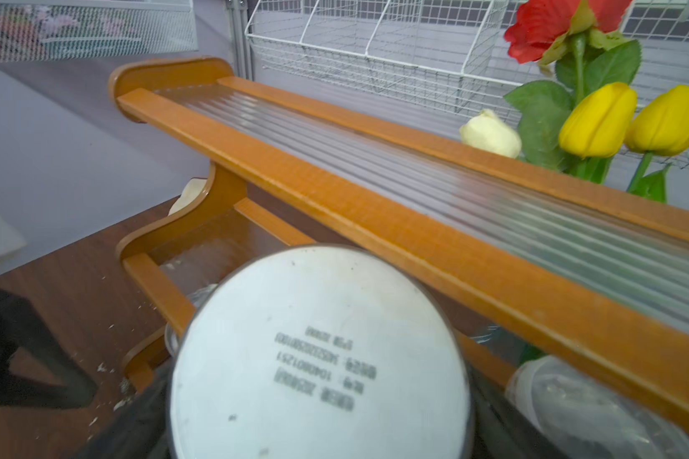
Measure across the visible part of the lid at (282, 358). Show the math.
True span ≈ 7.1 cm
Edge pixels: (176, 358), (463, 358)
Span in the image = 463 - 176 = 287 px
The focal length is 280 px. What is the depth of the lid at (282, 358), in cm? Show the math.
Distance = focal length * true span / span in the image = 280 * 7.1 / 287 = 6.9 cm
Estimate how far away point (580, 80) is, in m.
0.22
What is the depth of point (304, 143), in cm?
16.5
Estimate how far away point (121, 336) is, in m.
0.37
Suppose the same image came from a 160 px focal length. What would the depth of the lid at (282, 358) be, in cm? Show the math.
Distance = focal length * true span / span in the image = 160 * 7.1 / 287 = 4.0 cm
